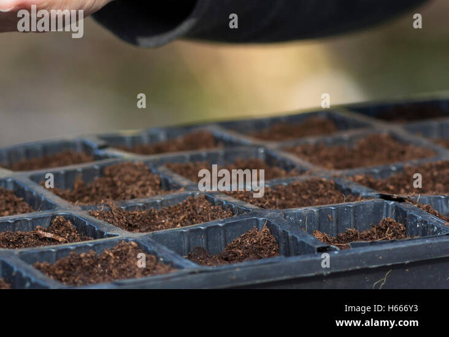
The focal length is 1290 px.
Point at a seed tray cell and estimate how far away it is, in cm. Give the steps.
Location: (100, 248)
Endpoints: (18, 255), (194, 264)
Apparent span = √((194 − 18)² + (264 − 255)²) = 176 px
Physical span ≈ 6.0 cm
Depth = focal length × physical span / apparent span = 1290 × 6.0 / 176 = 44.0 cm
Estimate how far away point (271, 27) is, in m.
0.645
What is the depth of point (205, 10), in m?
0.588
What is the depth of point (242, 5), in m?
0.613
